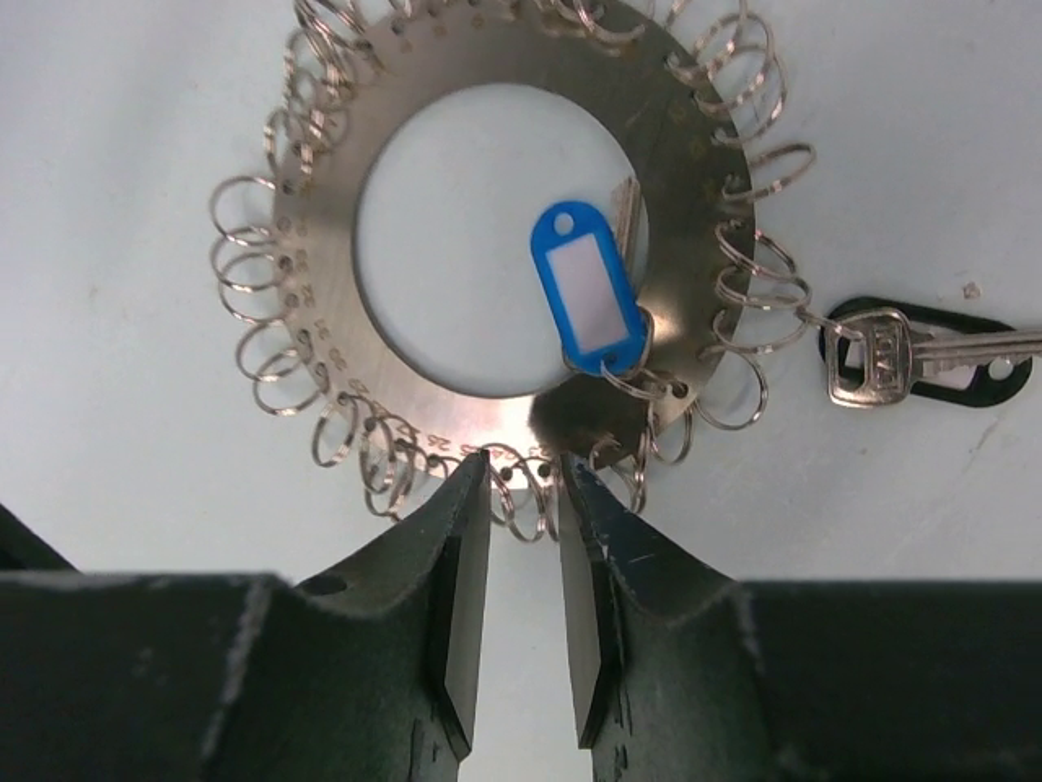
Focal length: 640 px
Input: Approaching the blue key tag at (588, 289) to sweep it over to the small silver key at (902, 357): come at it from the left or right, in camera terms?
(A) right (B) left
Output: (B)
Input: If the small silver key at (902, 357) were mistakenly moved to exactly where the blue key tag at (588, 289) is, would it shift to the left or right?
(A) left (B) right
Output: (A)
